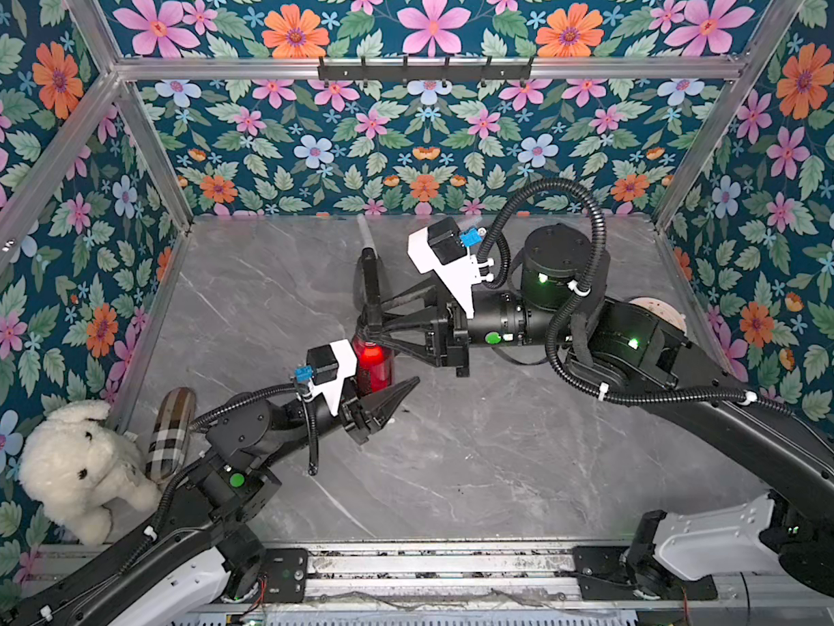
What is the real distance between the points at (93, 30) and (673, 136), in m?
1.165
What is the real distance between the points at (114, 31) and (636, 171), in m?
1.122
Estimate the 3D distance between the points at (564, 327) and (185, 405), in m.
0.712
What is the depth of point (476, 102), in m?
1.032
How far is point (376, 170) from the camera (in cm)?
116.5
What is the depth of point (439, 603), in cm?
73.4
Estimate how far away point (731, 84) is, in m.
0.967
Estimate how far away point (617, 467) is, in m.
0.863
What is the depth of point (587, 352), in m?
0.451
